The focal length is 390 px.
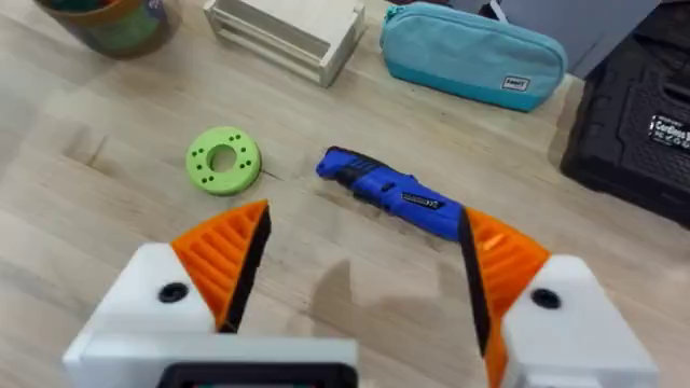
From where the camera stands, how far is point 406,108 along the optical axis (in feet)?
1.770

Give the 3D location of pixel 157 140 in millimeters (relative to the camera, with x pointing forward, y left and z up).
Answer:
(518, 251, 62)

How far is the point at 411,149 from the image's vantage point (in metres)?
0.523

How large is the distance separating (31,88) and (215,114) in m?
0.252

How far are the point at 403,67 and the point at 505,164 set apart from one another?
0.187 metres

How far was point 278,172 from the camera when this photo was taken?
51.0 centimetres

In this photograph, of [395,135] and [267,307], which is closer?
[267,307]

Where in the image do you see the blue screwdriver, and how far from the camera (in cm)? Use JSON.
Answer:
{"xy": [386, 193], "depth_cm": 43.7}

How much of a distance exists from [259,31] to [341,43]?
11.2 cm

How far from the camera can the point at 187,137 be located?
1.705 feet

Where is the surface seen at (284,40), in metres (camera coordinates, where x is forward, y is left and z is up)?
(0.534, 0.089, 0.200)

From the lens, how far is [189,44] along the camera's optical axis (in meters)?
0.559

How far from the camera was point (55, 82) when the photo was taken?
1.761 feet

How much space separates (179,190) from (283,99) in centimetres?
18.0

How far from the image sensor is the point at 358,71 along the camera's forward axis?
554 millimetres

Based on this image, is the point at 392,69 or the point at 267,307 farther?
the point at 392,69

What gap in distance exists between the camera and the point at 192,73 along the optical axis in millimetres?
546
